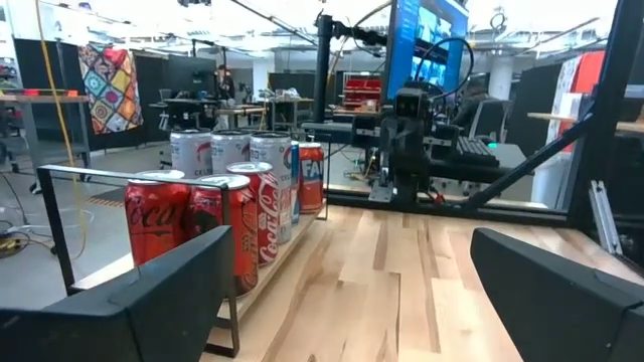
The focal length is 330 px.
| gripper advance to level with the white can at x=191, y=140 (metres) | 0.348 |
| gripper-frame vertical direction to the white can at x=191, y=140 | down |
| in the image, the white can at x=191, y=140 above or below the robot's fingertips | above |
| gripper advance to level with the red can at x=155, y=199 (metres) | 0.193 |
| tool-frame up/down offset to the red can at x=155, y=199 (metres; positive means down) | 0.066 |
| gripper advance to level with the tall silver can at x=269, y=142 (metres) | 0.323 |
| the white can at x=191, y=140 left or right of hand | left |
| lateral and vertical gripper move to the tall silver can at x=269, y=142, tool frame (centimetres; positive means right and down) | [-8.4, 3.9] |
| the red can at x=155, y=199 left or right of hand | left |
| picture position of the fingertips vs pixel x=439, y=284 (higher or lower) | higher |
